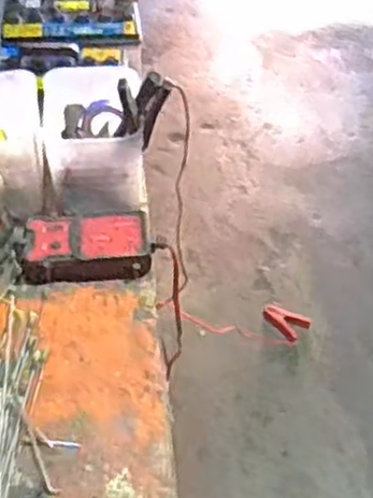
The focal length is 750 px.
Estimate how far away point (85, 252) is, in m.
0.638
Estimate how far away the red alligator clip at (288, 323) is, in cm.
119.6
